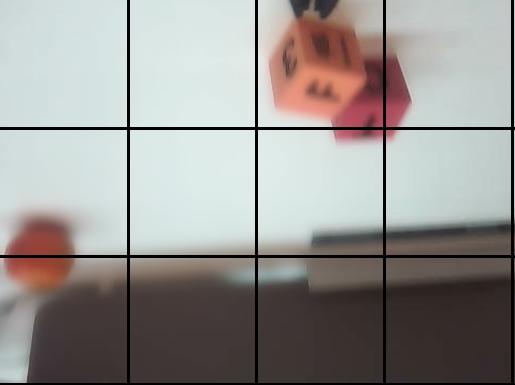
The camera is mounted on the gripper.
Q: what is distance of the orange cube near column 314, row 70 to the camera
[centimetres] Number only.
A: 33.3
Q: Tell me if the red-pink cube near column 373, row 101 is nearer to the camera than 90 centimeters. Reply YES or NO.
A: YES
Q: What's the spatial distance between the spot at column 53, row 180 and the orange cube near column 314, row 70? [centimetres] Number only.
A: 31.8
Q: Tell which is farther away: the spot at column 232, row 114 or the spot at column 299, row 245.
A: spot at column 299, row 245
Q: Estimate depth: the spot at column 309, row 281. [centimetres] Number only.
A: 76.3
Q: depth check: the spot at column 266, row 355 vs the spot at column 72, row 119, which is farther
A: spot at column 266, row 355
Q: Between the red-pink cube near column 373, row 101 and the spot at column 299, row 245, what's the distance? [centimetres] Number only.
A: 39.0
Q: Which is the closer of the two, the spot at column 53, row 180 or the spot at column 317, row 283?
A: spot at column 53, row 180
